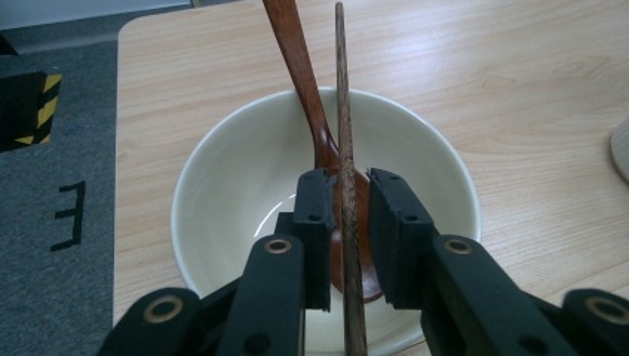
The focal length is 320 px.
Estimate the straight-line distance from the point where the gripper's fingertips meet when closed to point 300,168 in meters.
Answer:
0.075

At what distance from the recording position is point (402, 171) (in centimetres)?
16.7

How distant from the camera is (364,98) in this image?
15.9 centimetres

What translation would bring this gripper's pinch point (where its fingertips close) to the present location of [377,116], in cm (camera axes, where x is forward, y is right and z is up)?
(4.8, 2.2, 3.8)

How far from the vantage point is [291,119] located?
0.165 m

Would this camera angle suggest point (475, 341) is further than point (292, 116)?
No

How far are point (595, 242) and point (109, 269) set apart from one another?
3.028ft

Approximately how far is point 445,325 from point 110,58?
58.14 inches

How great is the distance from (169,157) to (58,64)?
135.7cm

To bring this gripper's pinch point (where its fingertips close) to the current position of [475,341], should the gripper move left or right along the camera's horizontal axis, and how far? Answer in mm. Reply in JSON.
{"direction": "right", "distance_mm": 16}

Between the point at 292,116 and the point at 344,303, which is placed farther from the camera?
the point at 292,116

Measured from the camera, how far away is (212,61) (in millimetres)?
279

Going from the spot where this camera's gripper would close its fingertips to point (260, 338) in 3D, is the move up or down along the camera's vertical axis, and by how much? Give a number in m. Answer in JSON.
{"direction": "down", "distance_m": 0.017}

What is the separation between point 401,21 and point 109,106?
1099 millimetres

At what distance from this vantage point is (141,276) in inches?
6.98

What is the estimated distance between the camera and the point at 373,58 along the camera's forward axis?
28.2cm

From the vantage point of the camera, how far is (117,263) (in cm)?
18.2

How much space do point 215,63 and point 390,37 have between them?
16.1cm

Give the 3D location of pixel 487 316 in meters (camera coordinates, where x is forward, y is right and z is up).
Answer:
(0.051, 0.028, -0.022)

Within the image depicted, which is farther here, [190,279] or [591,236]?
[591,236]

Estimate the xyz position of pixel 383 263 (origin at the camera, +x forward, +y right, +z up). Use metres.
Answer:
(0.086, 0.018, -0.023)

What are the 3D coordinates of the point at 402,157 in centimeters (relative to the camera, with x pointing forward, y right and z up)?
(16.4, 4.4, 1.0)

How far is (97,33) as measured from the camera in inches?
49.52

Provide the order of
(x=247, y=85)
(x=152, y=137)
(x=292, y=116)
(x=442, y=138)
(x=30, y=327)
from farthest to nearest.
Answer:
(x=30, y=327)
(x=247, y=85)
(x=152, y=137)
(x=292, y=116)
(x=442, y=138)

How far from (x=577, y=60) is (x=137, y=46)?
0.395 metres

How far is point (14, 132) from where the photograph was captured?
101.4cm

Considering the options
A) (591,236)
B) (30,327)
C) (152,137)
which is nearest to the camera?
(591,236)
